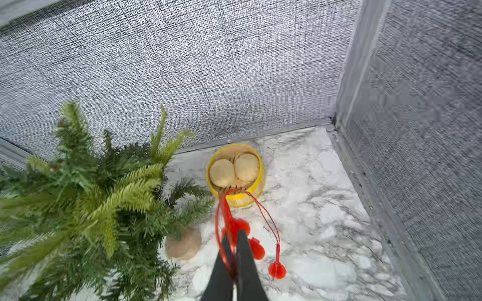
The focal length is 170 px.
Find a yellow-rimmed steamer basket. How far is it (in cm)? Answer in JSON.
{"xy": [238, 200], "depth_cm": 43.0}
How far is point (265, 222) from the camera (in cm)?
43.1
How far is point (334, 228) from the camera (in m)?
0.388
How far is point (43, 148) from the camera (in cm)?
65.9
